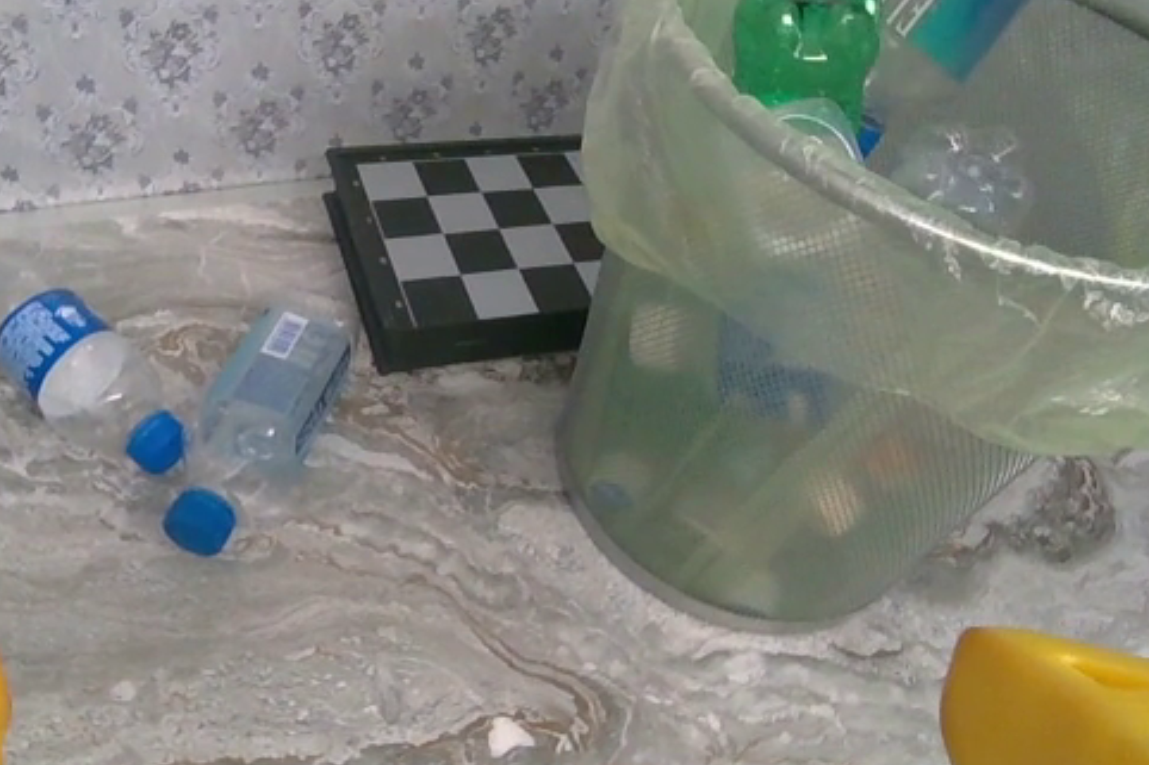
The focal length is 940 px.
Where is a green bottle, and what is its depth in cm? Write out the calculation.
Location: (804, 29)
Opposite edges: (733, 30), (877, 64)
Span in the image = √((877 - 733)² + (64 - 30)²) = 148 px
Actual span ≈ 6.3 cm
Distance = focal length × actual span / span in the image = 940 × 6.3 / 148 = 40.0 cm
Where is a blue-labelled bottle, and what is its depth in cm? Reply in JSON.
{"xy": [65, 353], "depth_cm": 49.0}
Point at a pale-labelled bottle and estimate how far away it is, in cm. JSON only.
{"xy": [268, 399], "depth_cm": 48.6}
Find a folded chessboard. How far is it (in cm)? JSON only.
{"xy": [482, 239], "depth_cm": 62.6}
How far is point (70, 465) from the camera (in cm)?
50.7
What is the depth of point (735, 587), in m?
0.467
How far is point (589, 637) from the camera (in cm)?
48.2
